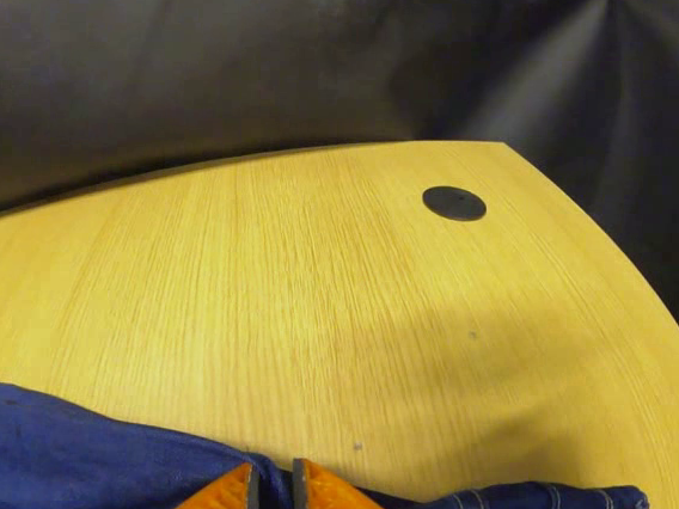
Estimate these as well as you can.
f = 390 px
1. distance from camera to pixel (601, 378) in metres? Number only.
0.206
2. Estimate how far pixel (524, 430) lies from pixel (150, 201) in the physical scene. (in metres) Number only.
0.407
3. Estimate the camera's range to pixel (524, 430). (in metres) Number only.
0.181
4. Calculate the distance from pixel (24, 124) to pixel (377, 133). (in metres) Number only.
0.434
